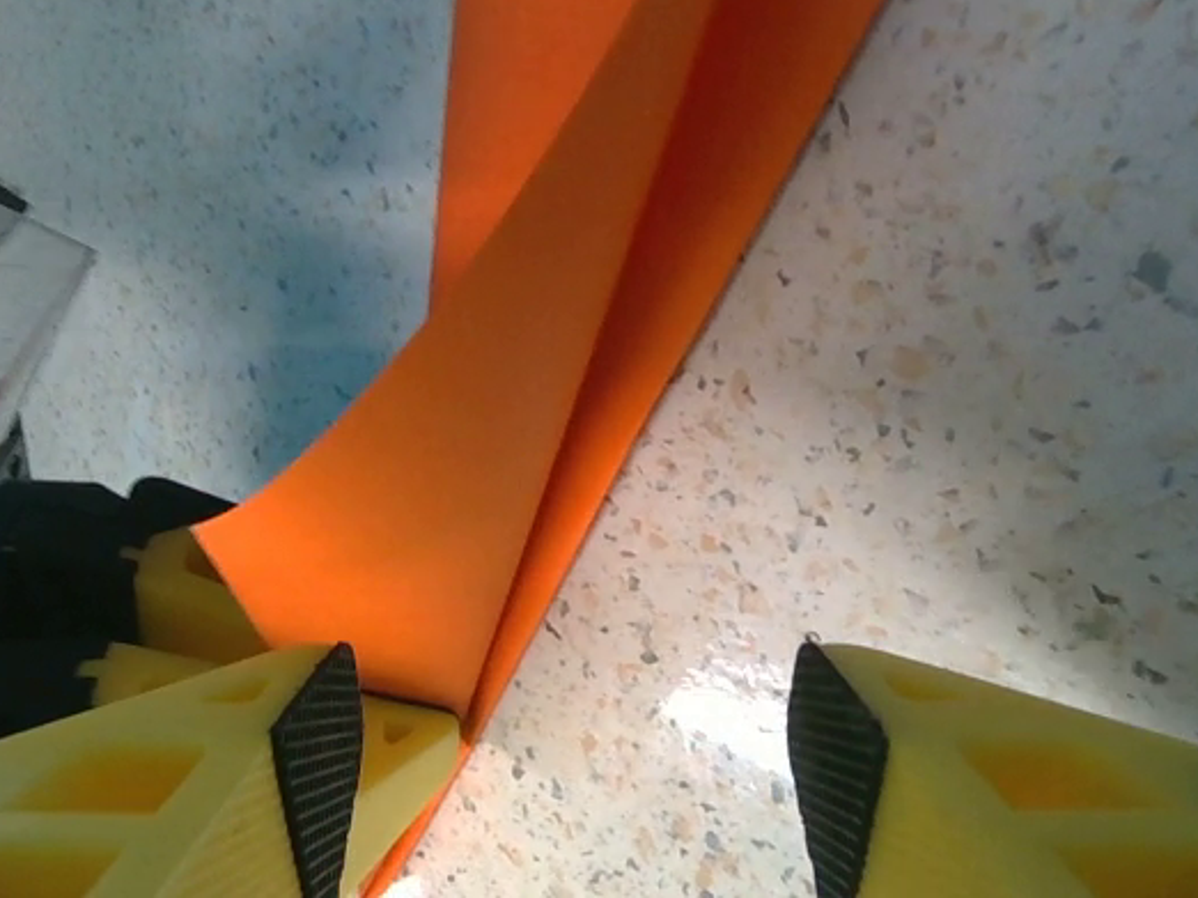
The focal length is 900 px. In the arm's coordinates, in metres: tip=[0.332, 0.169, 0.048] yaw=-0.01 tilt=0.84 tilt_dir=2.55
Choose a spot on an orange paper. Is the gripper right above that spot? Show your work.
Orange paper: at (646, 70)
Where the gripper would land: (779, 596)
Error right in the image ≈ 0.001 m
Error up in the image ≈ 0.065 m
Image right, in the arm's axes = (cos(yaw), sin(yaw)) = (cos(-0.01), sin(-0.01)) = (1.000, -0.010)
Image up, in the arm's axes = (-sin(yaw), cos(yaw)) = (0.010, 1.000)
Move = error right * image right + error up * image up = 0.001 * (1.000, -0.010) + 0.065 * (0.010, 1.000) = (0.002, 0.065) m
Goal = tip + move = (0.332, 0.169) + (0.002, 0.065) = (0.334, 0.234) m
Distance to move = sqrt(0.002^2 + 0.065^2) = 0.065 m
Lined up (within 0.02 m)? 0.065 >= 0.02, so no
